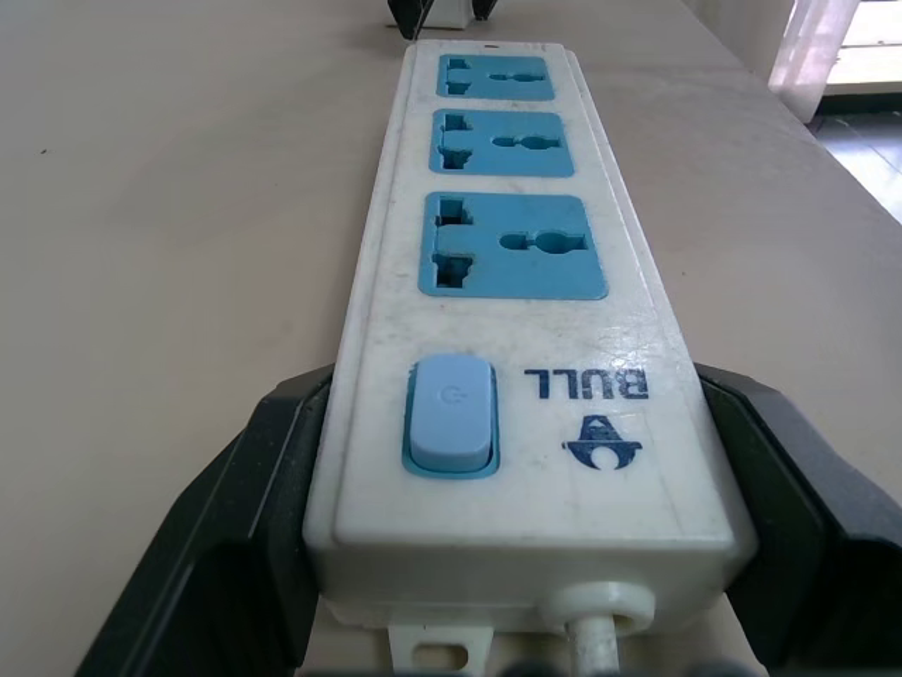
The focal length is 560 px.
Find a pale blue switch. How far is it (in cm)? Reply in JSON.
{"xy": [453, 409], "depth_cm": 7.5}
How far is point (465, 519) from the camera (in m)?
0.07
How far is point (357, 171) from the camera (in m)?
0.18
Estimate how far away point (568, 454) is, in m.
0.07
